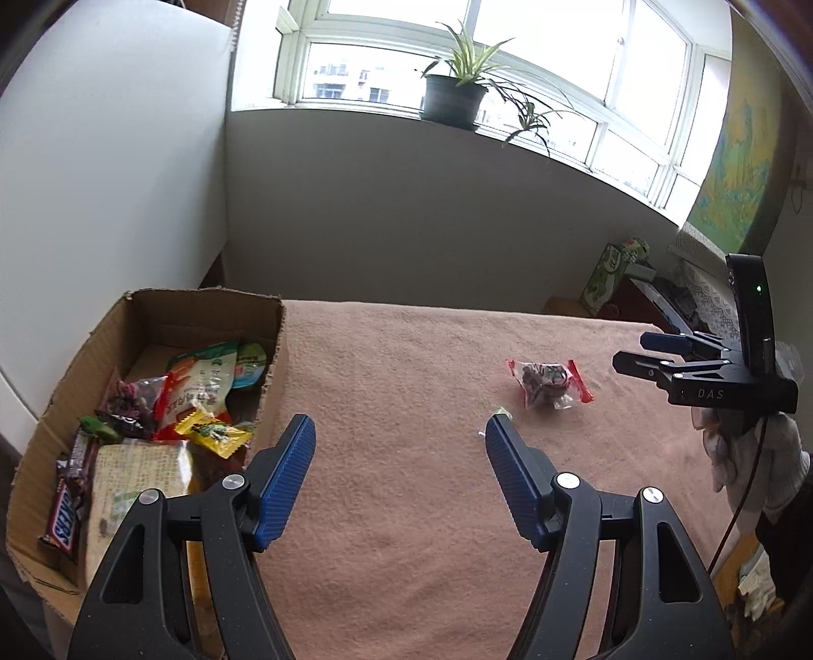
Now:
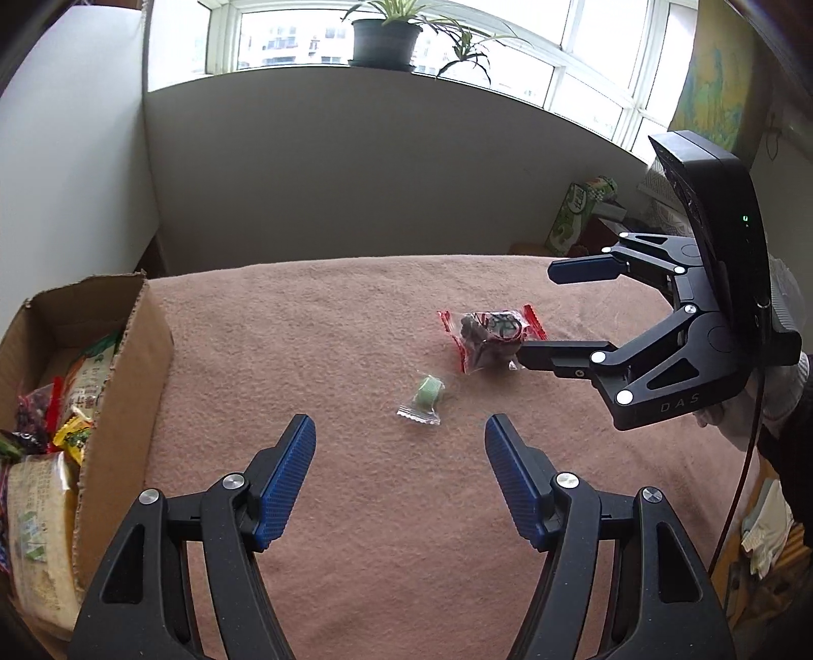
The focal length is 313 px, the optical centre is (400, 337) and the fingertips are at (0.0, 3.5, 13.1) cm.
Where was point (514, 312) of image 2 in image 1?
[562, 365]
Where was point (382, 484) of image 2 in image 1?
[466, 483]
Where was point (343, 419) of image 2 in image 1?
[438, 434]
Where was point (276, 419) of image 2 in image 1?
[386, 431]
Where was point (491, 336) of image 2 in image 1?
[546, 382]
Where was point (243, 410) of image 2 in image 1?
[358, 421]
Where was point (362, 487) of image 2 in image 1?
[452, 485]
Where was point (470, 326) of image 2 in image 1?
[530, 373]
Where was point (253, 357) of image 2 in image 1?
[364, 381]
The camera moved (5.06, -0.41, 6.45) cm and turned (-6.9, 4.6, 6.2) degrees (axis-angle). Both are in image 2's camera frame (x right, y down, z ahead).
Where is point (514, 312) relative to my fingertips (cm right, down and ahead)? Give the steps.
Same point in image 1: (562, 365)
Lens distortion: too large to triangulate
Depth by eye ≈ 23.3 cm
Right of the camera ≈ 8.9 cm
Down from the camera ≈ -1.9 cm
From the fingertips = (right, down, depth) - fingertips = (8.9, -1.9, 23.3) - (0.0, 3.5, 13.1) = (8.9, -5.4, 10.2) cm
Would the fingertips close on that exact spot? no
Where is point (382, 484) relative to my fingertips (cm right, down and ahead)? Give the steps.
Same point in image 1: (466, 483)
Lens distortion: too large to triangulate
Depth by eye ≈ 15.6 cm
Right of the camera ≈ -1.0 cm
Down from the camera ≈ 8.0 cm
From the fingertips = (right, down, depth) - fingertips = (-1.0, 8.0, 15.6) - (0.0, 3.5, 13.1) = (-1.0, 4.5, 2.5) cm
Would the fingertips close on that exact spot? no
